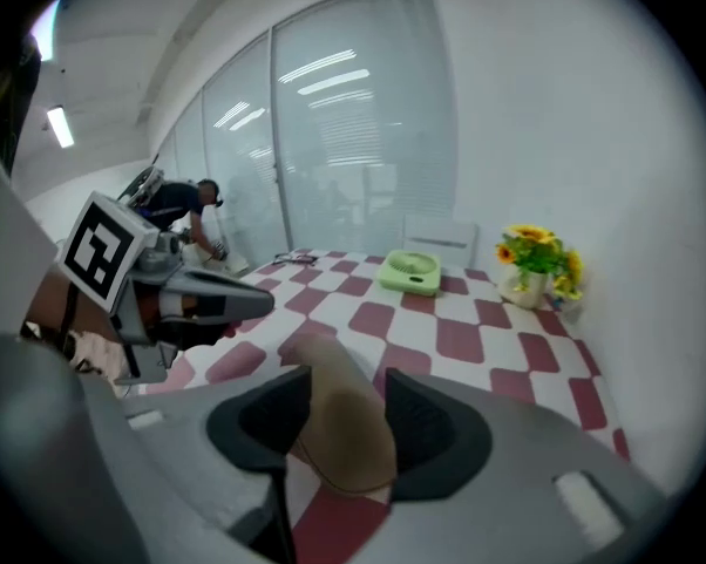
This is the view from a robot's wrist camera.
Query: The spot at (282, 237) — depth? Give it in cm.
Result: About 130.0 centimeters.
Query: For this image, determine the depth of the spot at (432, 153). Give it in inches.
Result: 26.4 inches.
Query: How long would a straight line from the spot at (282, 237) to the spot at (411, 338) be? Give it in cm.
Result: Around 130.6 centimeters.
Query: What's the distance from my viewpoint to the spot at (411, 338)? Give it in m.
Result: Depth: 0.244 meters.
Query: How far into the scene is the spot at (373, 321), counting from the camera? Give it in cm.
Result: That's 27.9 centimeters.
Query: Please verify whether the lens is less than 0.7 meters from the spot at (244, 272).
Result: No.
